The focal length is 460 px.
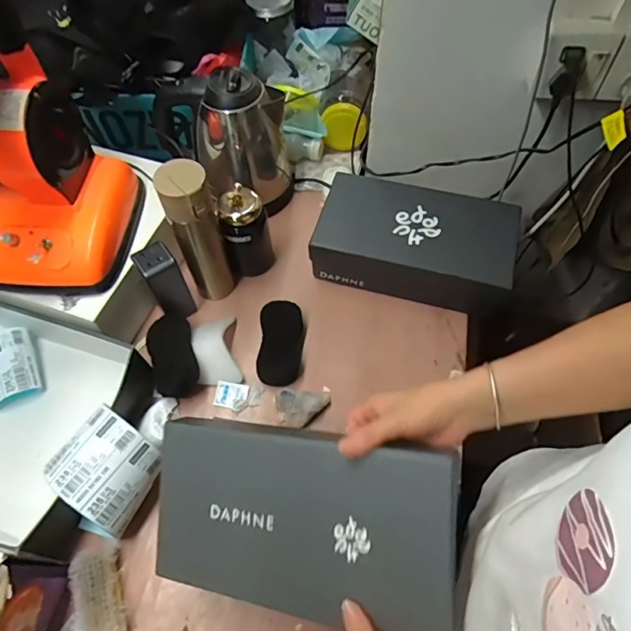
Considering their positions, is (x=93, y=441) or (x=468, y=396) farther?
(x=93, y=441)

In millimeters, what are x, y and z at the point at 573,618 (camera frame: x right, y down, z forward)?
(145, 170, 259)

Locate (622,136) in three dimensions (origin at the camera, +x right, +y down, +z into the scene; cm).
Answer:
(37.9, -22.1, 57.2)

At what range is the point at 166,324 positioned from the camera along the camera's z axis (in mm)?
694

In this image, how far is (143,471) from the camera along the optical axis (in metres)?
0.557

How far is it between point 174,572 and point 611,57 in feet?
2.617

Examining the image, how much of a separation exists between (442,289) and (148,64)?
60.7 cm

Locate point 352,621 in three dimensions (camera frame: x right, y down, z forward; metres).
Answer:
(0.031, 0.253, 0.383)

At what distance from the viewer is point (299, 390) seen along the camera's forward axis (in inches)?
26.27

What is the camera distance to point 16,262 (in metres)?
0.601

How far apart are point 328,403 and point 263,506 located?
0.231 m

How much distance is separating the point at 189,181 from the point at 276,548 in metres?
0.416

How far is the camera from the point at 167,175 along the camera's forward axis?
21.94 inches

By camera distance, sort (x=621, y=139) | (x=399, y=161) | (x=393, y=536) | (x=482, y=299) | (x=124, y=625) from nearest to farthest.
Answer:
1. (x=393, y=536)
2. (x=124, y=625)
3. (x=621, y=139)
4. (x=482, y=299)
5. (x=399, y=161)

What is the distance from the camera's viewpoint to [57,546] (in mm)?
570

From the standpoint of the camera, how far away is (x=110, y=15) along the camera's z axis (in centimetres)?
79.3

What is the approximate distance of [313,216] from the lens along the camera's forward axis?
839 millimetres

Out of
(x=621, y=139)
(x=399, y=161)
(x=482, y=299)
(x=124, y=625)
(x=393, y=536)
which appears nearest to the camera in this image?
(x=393, y=536)

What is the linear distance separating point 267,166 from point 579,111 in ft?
1.574

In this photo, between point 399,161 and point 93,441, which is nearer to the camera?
point 93,441

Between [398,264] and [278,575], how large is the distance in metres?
0.429

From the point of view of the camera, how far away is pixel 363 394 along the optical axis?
0.674 metres
